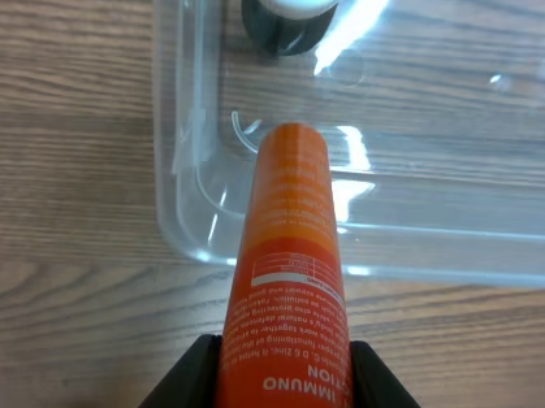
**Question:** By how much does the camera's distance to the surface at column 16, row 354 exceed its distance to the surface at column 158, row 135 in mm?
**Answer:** The surface at column 16, row 354 is farther by 48 millimetres.

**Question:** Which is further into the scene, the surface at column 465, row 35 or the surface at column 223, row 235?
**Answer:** The surface at column 223, row 235 is farther.

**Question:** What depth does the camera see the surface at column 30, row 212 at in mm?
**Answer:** Looks like 243 millimetres.

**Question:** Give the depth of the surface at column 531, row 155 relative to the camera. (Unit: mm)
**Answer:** Looks like 240 millimetres.

